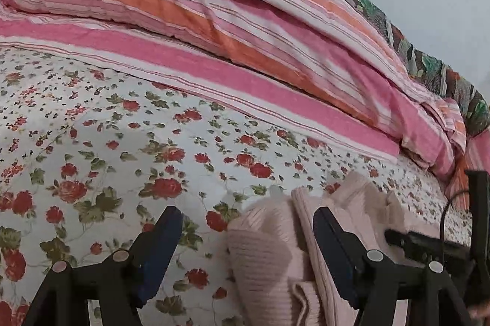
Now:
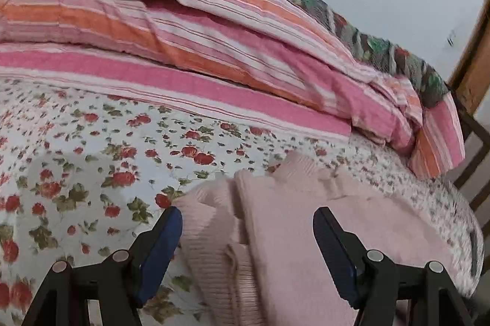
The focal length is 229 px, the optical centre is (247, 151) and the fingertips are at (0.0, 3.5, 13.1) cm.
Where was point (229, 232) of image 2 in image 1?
[290, 264]
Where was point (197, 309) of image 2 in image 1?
out of view
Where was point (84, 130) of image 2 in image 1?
[121, 120]
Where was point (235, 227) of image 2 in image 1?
[298, 260]
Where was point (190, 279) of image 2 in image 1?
[242, 319]
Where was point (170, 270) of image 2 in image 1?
[219, 310]
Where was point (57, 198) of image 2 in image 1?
[80, 204]
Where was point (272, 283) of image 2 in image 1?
out of view
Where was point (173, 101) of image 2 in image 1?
[227, 98]
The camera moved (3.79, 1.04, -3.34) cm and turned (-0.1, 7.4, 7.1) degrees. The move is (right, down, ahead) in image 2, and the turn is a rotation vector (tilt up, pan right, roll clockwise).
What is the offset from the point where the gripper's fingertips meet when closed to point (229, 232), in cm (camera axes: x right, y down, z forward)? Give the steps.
In image 1: (290, 264)
Lens distortion: too large to triangulate
Depth by eye ≈ 16.2 cm
Right of the camera ≈ -1.4 cm
Down from the camera ≈ 6.0 cm
From the fingertips = (right, down, depth) - fingertips = (-1.4, 6.0, 16.2) - (0.0, 3.5, 13.1) = (-1.4, 2.5, 3.1) cm
Between the fingers? no
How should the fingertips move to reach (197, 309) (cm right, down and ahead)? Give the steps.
In image 1: out of view, so can't triangulate
Depth by eye ≈ 12.9 cm
Right of the camera ≈ -3.5 cm
Down from the camera ≈ 11.0 cm
From the fingertips = (right, down, depth) - fingertips = (-3.5, 11.0, 12.9) - (0.0, 3.5, 13.1) = (-3.5, 7.5, -0.2) cm
Between the fingers? no
